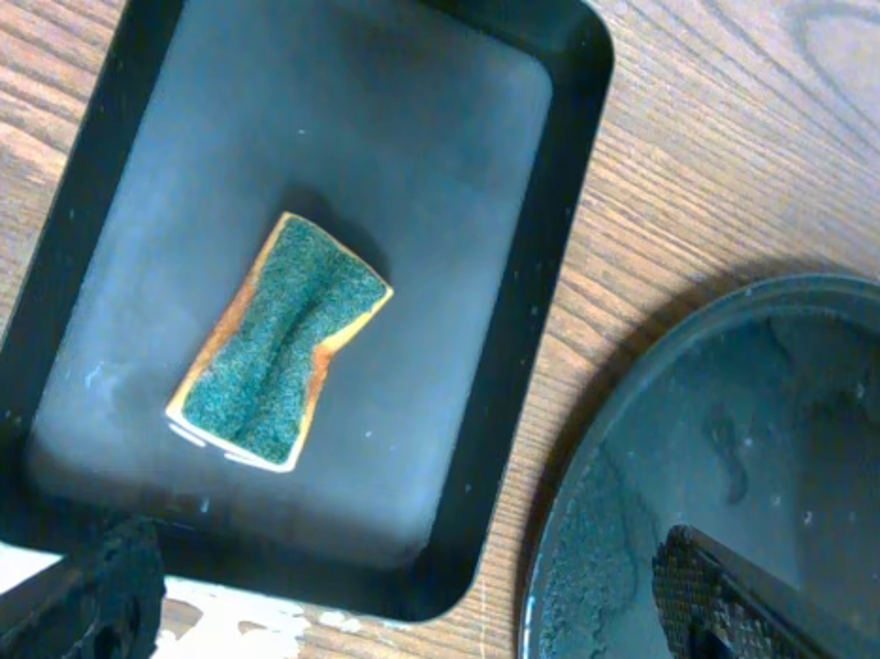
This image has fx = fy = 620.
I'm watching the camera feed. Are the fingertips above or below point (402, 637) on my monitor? above
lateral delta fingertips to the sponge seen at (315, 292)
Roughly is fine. left: 37 millimeters
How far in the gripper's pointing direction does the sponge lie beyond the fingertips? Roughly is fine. 151 millimeters
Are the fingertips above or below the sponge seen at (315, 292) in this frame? below
